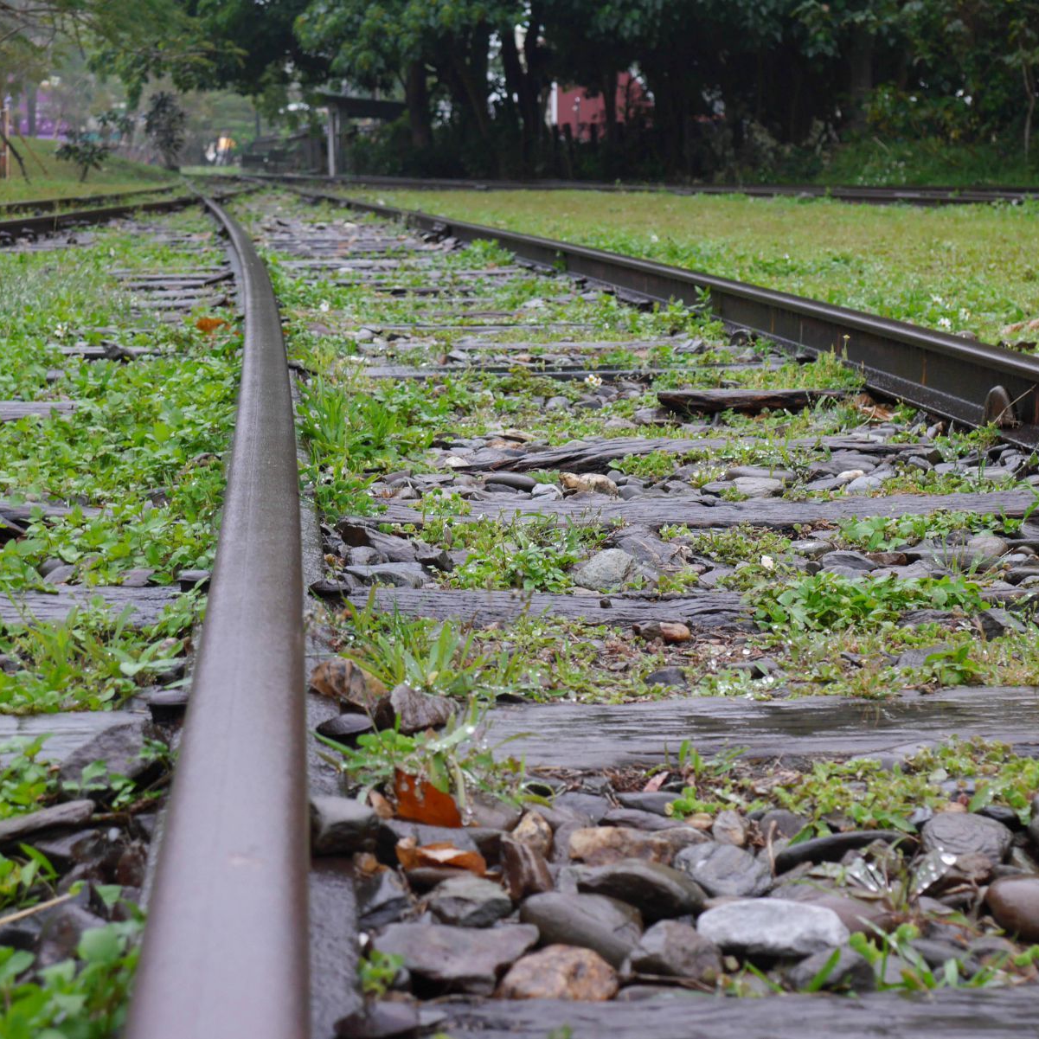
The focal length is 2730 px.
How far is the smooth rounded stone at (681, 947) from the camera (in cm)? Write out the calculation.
Edge pixels: (628, 956), (722, 966)
True size: about 4.6 cm
Apparent size = sqrt((722 - 628)^2 + (966 - 956)^2) = 95 px
Distance = focal length * true size / apparent size = 2730 * 4.6 / 95 = 132.2 cm
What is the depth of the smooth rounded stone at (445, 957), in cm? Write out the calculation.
Edge pixels: (371, 943), (534, 945)
True size: about 7.7 cm
Apparent size = sqrt((534 - 371)^2 + (945 - 943)^2) = 163 px
Distance = focal length * true size / apparent size = 2730 * 7.7 / 163 = 129.0 cm
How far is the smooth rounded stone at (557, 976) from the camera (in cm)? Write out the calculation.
Edge pixels: (499, 983), (618, 987)
True size: about 5.5 cm
Apparent size = sqrt((618 - 499)^2 + (987 - 983)^2) = 119 px
Distance = focal length * true size / apparent size = 2730 * 5.5 / 119 = 126.2 cm
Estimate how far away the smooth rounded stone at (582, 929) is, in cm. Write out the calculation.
Edge pixels: (522, 903), (638, 940)
True size: about 6.0 cm
Apparent size = sqrt((638 - 522)^2 + (940 - 903)^2) = 122 px
Distance = focal length * true size / apparent size = 2730 * 6.0 / 122 = 134.3 cm
